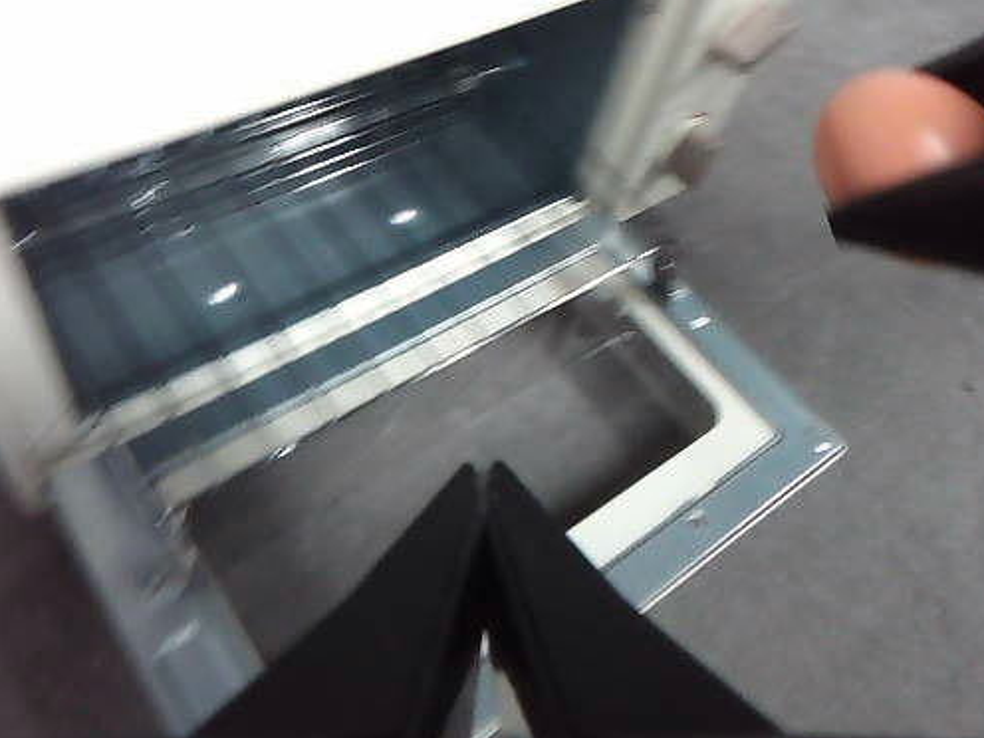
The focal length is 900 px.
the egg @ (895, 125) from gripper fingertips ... 104 millimetres.
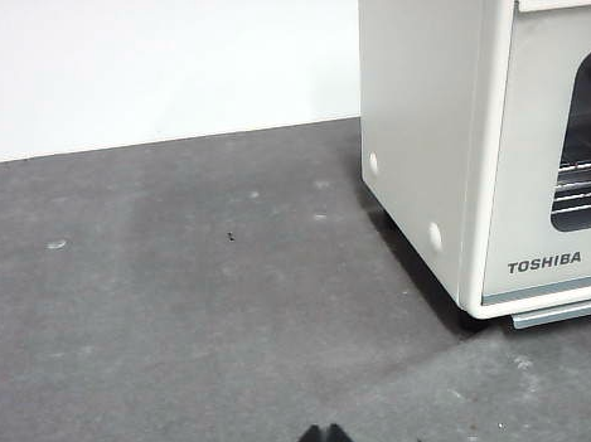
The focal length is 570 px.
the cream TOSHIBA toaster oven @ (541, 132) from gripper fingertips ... 194 millimetres.
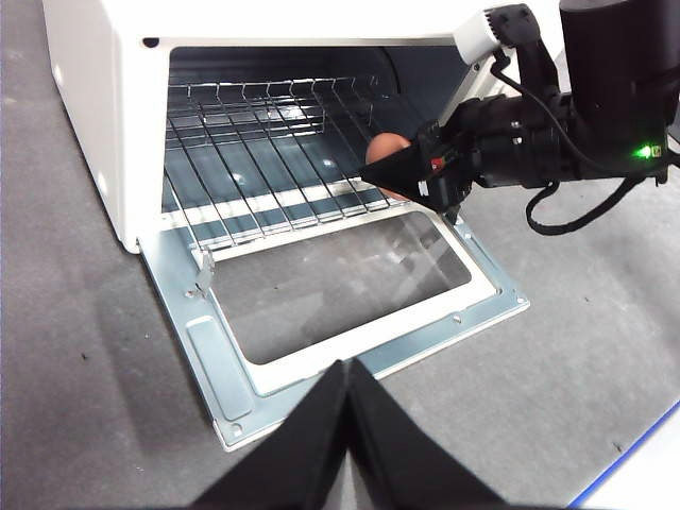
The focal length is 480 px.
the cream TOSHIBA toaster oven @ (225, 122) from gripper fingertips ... 408 millimetres.
